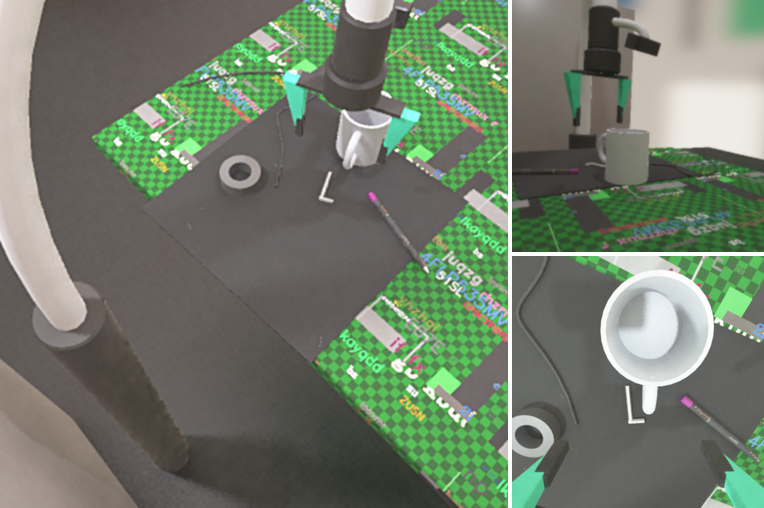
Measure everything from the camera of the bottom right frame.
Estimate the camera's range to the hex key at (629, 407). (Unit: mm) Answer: 221 millimeters
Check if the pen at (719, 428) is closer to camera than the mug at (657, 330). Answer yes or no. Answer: no
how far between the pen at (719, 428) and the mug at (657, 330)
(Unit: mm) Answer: 134 millimeters
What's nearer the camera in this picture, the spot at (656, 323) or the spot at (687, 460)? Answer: the spot at (656, 323)
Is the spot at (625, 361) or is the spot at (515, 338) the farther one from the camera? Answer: the spot at (515, 338)
